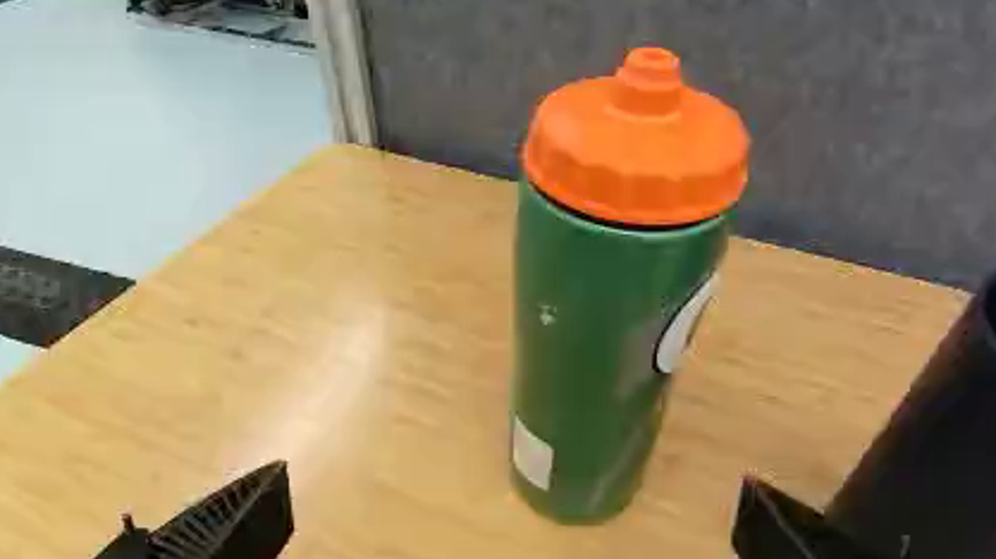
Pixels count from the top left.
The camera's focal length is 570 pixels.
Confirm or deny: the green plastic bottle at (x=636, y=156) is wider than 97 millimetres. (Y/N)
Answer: N
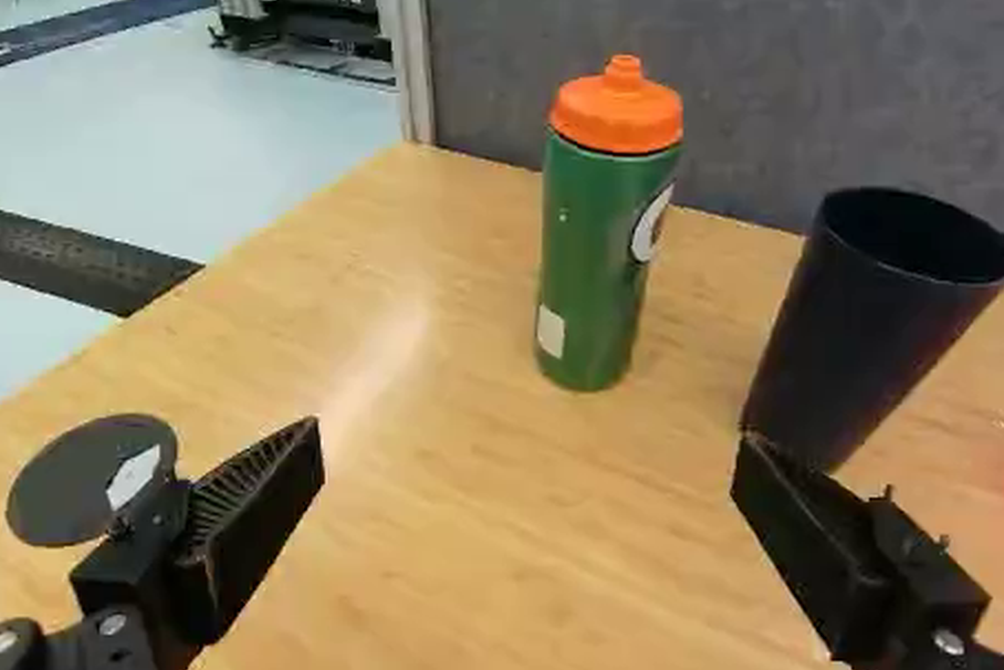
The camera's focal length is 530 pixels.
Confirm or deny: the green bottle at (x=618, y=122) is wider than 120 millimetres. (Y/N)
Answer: N
